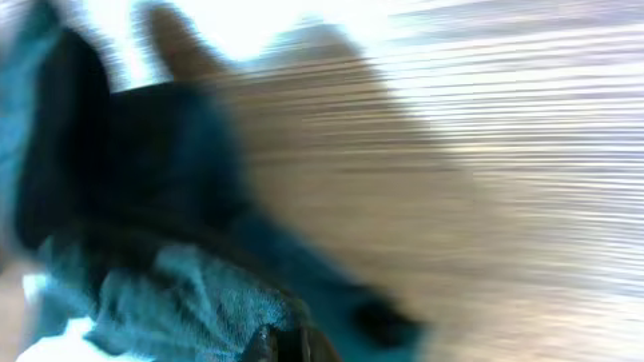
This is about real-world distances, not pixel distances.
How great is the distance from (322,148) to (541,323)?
12.2cm

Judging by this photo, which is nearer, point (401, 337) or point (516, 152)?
point (516, 152)

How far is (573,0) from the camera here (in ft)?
0.50

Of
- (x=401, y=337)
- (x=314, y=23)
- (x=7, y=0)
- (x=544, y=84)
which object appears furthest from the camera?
(x=7, y=0)

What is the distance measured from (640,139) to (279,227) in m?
0.16

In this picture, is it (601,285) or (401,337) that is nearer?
(601,285)

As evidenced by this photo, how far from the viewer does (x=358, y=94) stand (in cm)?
19.0

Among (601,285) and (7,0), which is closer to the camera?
(601,285)

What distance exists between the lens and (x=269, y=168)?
220mm

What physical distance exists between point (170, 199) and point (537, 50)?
17.4cm

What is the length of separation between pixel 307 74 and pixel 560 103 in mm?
101

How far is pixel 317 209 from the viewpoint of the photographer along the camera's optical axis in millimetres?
216

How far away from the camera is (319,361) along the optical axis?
7.3 cm

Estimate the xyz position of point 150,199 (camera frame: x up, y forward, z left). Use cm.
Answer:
(-1.0, 21.5, 8.7)

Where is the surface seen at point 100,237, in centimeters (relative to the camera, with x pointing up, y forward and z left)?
(-2.6, 19.3, 10.2)

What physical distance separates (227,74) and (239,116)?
22mm

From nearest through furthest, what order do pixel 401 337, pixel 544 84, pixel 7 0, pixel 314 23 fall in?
pixel 544 84, pixel 314 23, pixel 401 337, pixel 7 0

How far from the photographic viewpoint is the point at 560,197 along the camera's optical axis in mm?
172

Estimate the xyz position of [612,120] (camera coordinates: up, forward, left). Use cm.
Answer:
(2.1, 15.7, -10.2)

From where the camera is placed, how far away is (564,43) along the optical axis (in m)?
0.16

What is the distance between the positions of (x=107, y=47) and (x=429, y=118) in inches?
7.12

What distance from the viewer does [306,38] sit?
0.628 feet

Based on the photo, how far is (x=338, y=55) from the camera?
0.19 m
